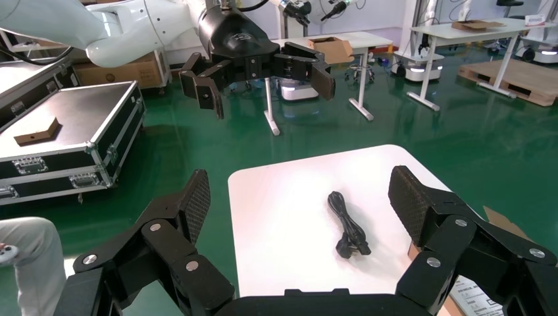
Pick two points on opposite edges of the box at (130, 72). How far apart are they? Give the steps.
Actual size ≈ 88.2 cm
Edge pixels: (80, 80), (162, 68)
Apparent size = √((162 - 80)² + (80 - 68)²) = 83 px
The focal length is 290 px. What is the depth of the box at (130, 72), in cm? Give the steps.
Distance from the camera = focal length × actual size / apparent size = 290 × 88.2 / 83 = 308.2 cm
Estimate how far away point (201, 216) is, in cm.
13.0
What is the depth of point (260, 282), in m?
0.569
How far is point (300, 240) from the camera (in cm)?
65.1
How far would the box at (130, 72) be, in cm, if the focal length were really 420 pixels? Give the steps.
Distance from the camera = focal length × actual size / apparent size = 420 × 88.2 / 83 = 446.3 cm
